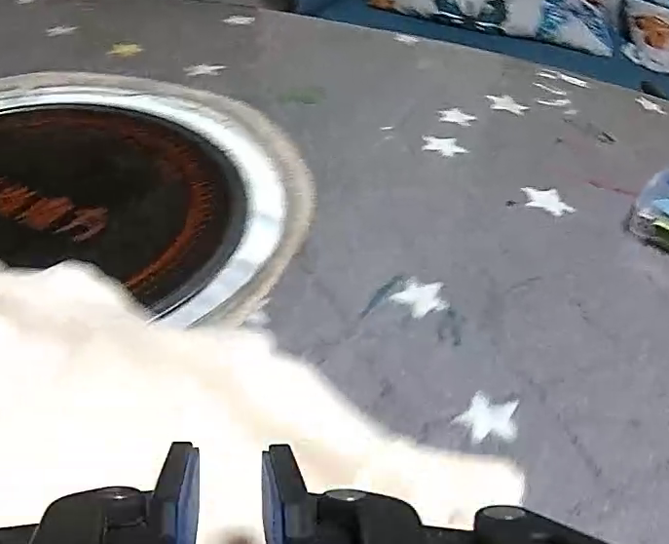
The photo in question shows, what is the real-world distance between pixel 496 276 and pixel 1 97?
1.120 ft

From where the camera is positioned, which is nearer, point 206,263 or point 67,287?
point 67,287

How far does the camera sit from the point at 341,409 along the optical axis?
22.7cm

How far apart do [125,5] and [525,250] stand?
444 mm

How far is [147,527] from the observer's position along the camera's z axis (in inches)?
3.67

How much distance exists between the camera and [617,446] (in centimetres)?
25.1

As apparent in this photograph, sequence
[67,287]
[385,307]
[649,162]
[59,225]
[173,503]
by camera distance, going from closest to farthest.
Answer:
[173,503], [67,287], [385,307], [59,225], [649,162]

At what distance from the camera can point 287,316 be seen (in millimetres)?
293

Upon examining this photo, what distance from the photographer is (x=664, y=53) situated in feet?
5.35

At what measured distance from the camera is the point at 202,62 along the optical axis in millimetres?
500

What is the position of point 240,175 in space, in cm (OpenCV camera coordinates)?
(-5.0, -5.1, 38.2)

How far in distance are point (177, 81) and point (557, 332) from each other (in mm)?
304

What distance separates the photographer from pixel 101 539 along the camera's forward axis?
0.08 meters

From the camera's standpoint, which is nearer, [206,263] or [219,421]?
[219,421]

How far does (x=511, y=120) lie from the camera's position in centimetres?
46.6

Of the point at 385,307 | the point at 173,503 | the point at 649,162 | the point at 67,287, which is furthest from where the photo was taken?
the point at 649,162

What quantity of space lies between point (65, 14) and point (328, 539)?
23.52 inches

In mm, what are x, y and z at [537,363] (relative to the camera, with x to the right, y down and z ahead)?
(82, 36, 284)

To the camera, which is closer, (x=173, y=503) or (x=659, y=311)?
(x=173, y=503)

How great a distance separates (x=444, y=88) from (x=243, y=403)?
339 mm

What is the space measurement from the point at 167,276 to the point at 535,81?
348 millimetres

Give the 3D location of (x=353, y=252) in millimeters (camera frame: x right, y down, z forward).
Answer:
(9, -9, 331)

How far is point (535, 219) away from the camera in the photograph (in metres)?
0.37
